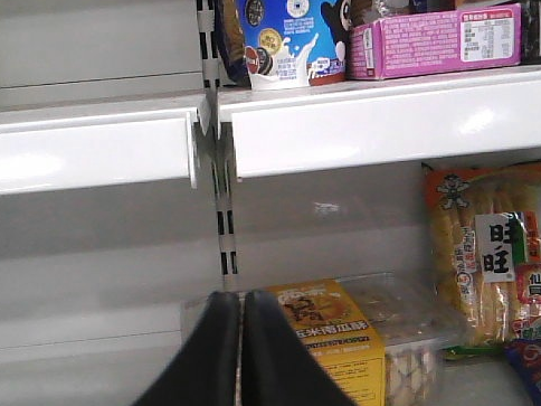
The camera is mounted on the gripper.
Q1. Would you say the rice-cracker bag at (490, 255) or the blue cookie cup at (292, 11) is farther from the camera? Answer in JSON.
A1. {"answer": "rice-cracker bag"}

